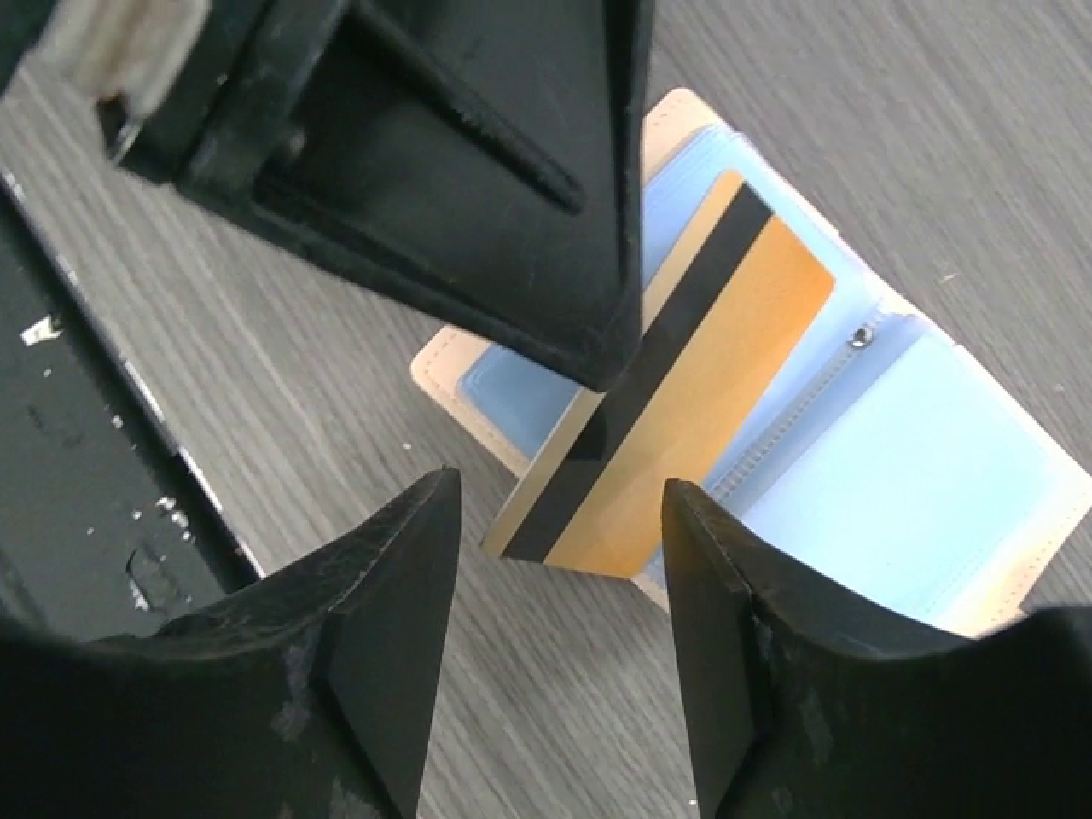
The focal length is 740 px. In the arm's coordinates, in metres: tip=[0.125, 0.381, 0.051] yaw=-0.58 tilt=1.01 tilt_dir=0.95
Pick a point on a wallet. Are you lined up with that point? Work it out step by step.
Wallet: pixel (882, 464)
Going straight down, the gripper lands at: (553, 495)
Error right in the picture ≈ 0.085 m
Error up in the picture ≈ 0.009 m
Picture right, in the arm's axes = (cos(yaw), sin(yaw)) = (cos(-0.58), sin(-0.58)) = (0.836, -0.548)
Picture up, in the arm's axes = (-sin(yaw), cos(yaw)) = (0.548, 0.836)
Move = error right × picture right + error up × picture up = 0.085 × (0.836, -0.548) + 0.009 × (0.548, 0.836) = (0.076, -0.039) m
New position = tip + move = (0.125, 0.381) + (0.076, -0.039) = (0.201, 0.342) m
Length of the move = √(0.076² + (-0.039)²) = 0.085 m
Lined up (within 0.02 m)? 0.085 ≥ 0.02, so no
